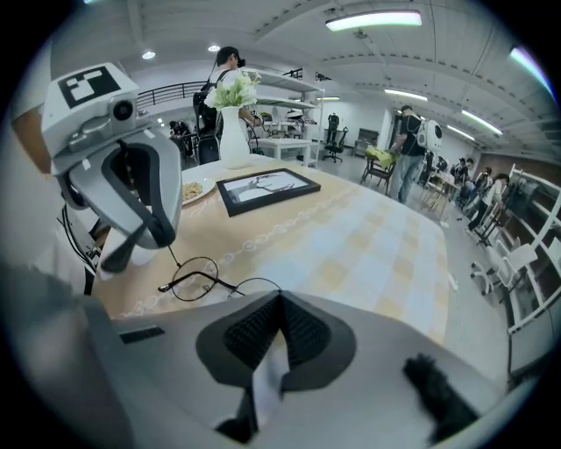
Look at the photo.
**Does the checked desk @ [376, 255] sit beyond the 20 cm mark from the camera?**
No.

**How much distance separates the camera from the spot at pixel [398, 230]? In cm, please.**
Roughly 18.8 cm from the viewpoint.

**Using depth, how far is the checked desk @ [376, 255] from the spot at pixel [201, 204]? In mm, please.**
Close to 318 mm.

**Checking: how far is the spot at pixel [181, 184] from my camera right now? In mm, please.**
I'd estimate 86 mm.

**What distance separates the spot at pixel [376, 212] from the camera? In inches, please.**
It's 8.9 in away.

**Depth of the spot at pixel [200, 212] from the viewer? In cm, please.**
Around 22.2 cm.

